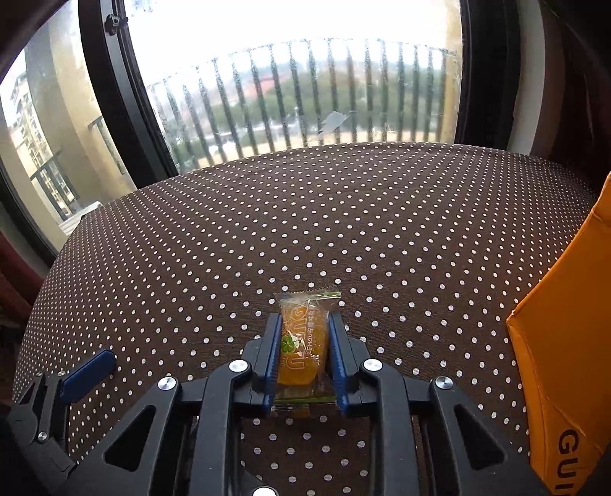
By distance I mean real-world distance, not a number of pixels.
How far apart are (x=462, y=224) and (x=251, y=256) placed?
178mm

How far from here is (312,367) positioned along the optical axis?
9.5 cm

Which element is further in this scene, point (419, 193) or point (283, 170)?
point (283, 170)

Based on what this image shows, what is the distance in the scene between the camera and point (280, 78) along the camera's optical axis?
1.156 feet

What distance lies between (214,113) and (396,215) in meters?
0.435

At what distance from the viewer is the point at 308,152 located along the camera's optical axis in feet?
0.905

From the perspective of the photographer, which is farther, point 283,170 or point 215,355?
point 283,170

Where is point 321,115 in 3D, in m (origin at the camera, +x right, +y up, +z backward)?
(0.035, 0.312, -0.425)

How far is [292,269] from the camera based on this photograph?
15.8 cm

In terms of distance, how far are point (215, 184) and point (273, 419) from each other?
0.817ft

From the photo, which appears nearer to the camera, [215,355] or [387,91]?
[215,355]

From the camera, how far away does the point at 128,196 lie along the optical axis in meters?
0.294

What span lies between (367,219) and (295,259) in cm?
6.8

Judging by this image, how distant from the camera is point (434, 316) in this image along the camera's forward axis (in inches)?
4.85

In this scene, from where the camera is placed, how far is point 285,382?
93 millimetres

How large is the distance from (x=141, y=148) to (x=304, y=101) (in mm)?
345

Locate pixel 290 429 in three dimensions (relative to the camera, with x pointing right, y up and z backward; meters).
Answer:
(-0.007, -0.082, -0.095)

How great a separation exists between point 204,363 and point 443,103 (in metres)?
0.621

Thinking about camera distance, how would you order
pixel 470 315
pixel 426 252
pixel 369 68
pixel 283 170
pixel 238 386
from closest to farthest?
pixel 238 386 → pixel 470 315 → pixel 426 252 → pixel 283 170 → pixel 369 68

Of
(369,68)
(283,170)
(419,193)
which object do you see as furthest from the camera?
(369,68)

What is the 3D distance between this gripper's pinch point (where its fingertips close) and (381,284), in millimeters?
54

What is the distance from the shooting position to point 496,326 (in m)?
0.109

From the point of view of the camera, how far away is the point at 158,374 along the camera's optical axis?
0.381 ft

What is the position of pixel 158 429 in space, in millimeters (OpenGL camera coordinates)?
(-39, -44, -41)

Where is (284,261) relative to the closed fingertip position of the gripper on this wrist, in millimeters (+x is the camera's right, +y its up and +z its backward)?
(-16, 38, -34)

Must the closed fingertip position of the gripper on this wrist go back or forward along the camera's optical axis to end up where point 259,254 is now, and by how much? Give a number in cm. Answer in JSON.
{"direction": "forward", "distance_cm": 4.2}

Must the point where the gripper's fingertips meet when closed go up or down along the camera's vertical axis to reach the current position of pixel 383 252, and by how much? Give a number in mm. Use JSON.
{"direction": "up", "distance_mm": 44}
